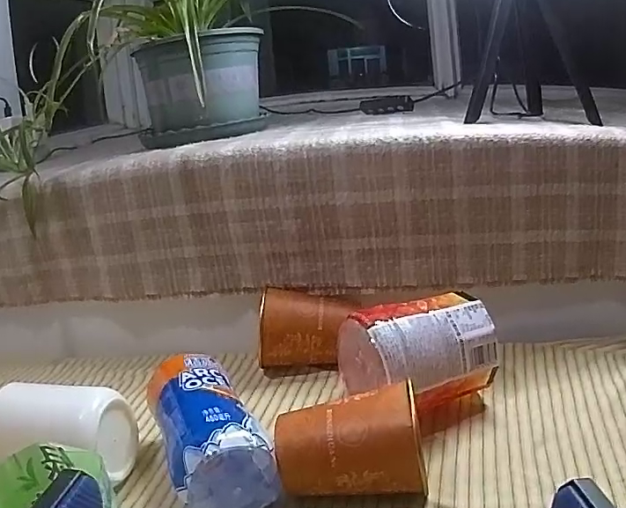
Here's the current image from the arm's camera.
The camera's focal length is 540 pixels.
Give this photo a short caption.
Tipped cups and containers below a window ledge

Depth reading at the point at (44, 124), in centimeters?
47

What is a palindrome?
A palindrome is a word or phrase that reads the same forwards and backwards, such as "level".

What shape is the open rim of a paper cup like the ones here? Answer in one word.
Round

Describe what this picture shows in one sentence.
Several cups and containers, including two brown paper cups and a blue and orange labelled one, lie on their sides on a striped surface, with a potted plant on a cloth-covered ledge behind them.

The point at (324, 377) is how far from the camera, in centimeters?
46

